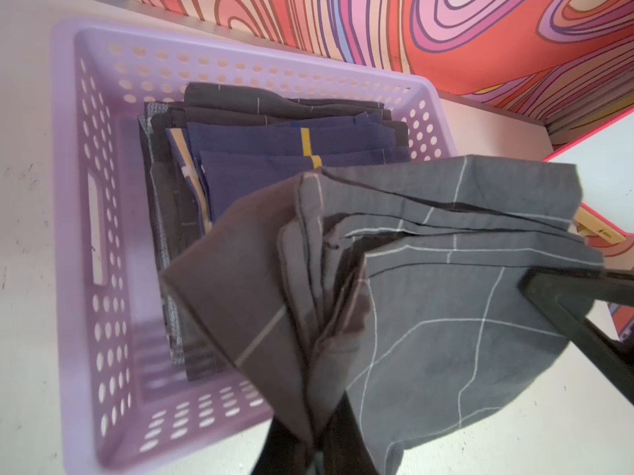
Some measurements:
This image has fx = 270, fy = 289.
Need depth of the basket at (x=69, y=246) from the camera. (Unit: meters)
Around 0.139 meters.

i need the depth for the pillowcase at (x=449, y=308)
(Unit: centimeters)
Around 15.8 centimeters.

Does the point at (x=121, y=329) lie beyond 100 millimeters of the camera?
Yes.

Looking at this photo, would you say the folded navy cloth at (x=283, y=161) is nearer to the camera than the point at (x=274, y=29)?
Yes.

